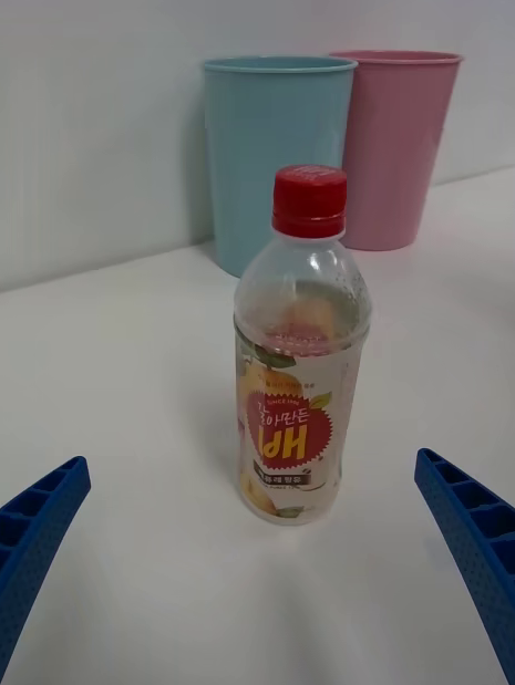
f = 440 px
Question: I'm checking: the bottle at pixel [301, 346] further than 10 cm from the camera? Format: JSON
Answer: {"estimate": true}

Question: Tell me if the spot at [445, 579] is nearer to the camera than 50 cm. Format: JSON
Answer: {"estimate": true}

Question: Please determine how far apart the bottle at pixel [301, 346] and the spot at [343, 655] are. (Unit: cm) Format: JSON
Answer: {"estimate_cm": 15.6}

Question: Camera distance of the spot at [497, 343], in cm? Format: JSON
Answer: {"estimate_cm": 42.0}

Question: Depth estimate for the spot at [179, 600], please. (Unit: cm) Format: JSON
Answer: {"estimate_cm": 23.7}

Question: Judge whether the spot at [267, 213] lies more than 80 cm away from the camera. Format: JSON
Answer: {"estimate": false}

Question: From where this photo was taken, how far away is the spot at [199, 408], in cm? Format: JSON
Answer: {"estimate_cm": 35.9}

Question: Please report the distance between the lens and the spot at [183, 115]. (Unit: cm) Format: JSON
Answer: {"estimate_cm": 51.5}

